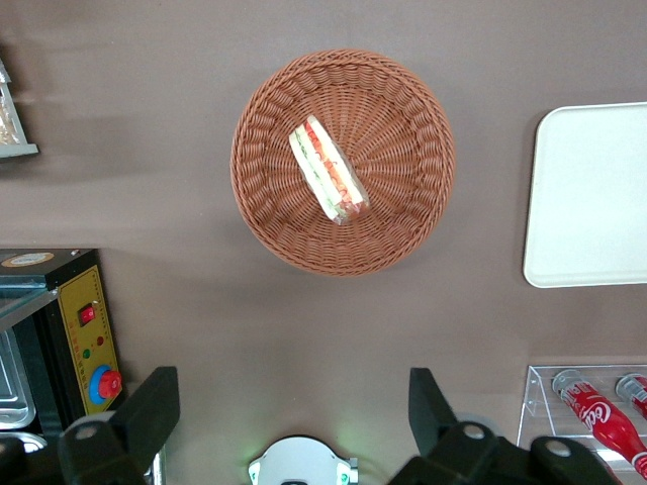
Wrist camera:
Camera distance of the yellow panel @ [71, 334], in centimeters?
about 54.0 centimeters

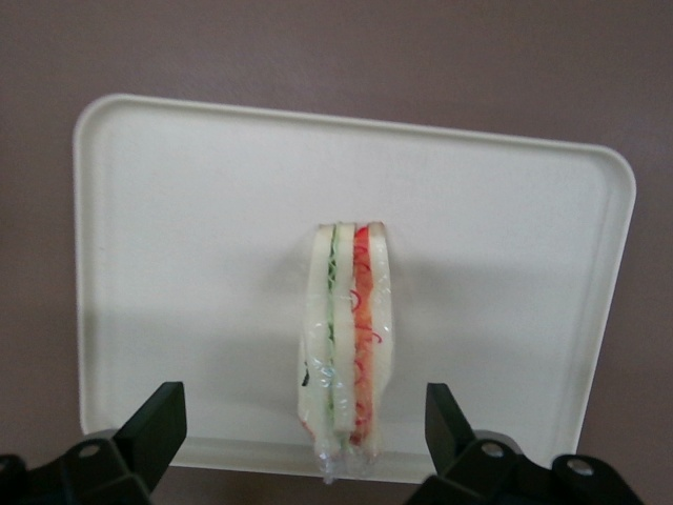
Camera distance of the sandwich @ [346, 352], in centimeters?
about 24.0 centimeters

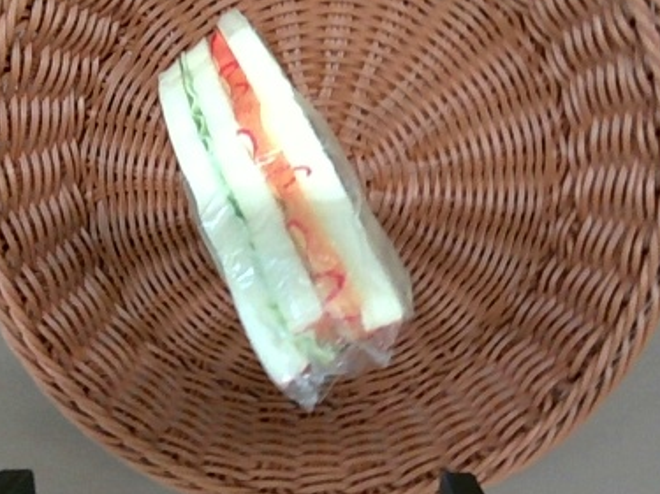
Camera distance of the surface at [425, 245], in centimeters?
about 31.5 centimeters

